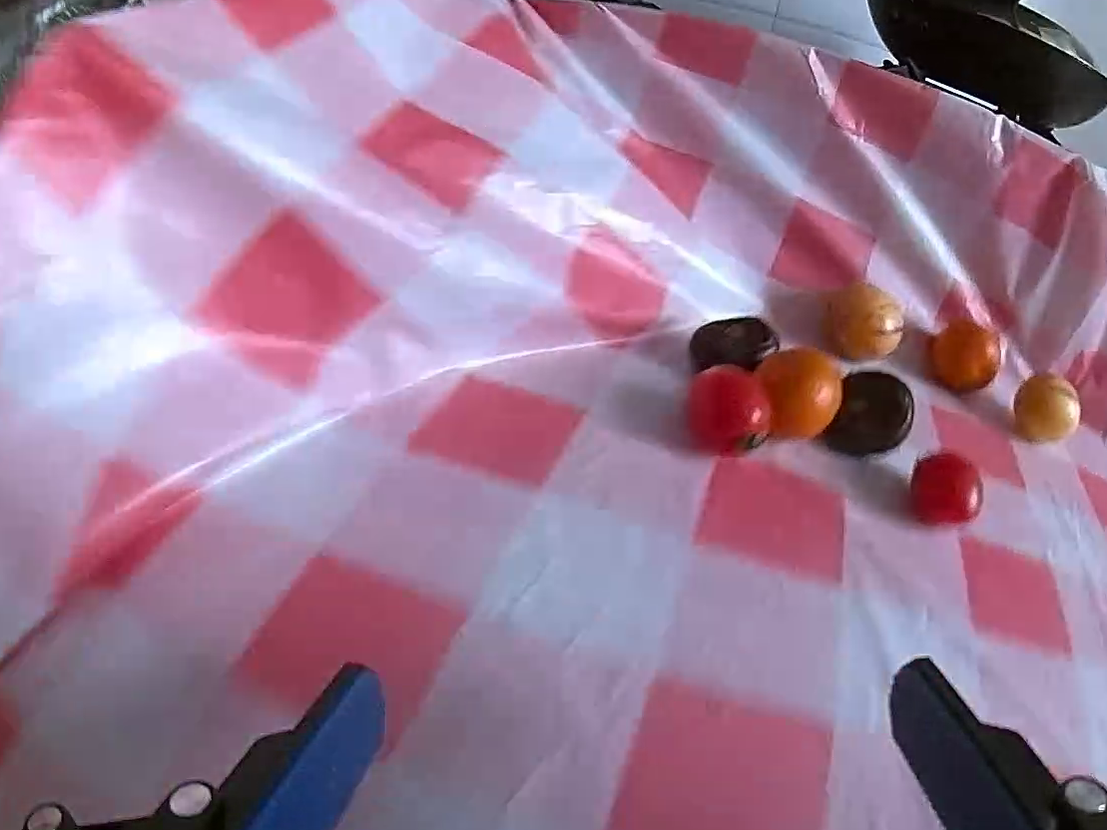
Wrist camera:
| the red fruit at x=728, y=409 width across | 33 mm. |
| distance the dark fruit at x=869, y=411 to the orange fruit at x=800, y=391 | 40 mm. |
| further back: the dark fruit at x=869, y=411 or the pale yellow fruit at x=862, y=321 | The pale yellow fruit. |
